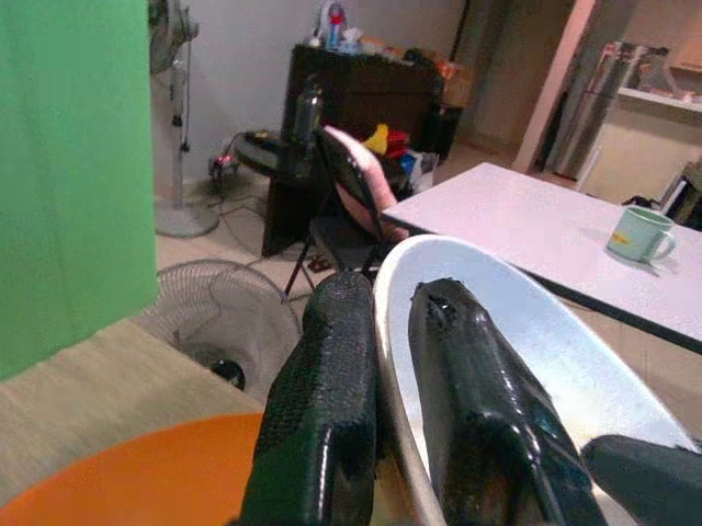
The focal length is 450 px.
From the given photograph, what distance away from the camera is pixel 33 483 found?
0.269 meters

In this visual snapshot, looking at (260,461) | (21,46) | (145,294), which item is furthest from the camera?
(145,294)

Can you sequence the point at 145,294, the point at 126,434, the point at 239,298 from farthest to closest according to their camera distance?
the point at 239,298
the point at 145,294
the point at 126,434

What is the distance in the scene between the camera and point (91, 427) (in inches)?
11.99

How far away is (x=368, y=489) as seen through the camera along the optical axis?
2.44 inches

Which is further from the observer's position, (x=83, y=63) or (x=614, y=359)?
(x=83, y=63)

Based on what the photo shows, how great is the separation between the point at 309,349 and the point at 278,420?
1.3 centimetres

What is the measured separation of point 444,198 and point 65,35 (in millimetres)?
696

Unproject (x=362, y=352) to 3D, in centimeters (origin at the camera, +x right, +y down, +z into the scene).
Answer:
(0.1, 1.4, 6.9)

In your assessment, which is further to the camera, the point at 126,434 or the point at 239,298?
the point at 239,298

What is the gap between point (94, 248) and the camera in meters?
0.336

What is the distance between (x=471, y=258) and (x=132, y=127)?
0.266 metres

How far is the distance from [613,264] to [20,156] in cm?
80.7

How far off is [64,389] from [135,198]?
149 millimetres

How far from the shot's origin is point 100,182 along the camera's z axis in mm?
318

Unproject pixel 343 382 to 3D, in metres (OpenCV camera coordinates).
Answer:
(-0.002, 0.017, 0.063)

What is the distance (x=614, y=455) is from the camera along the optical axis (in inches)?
6.69

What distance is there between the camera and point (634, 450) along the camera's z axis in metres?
0.167

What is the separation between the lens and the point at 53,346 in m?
0.342

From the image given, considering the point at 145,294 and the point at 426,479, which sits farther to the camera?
the point at 145,294

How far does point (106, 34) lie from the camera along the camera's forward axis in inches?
11.08

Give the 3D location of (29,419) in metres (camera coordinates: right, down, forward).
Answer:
(-0.218, 0.104, 0.301)

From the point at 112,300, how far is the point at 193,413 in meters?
0.123
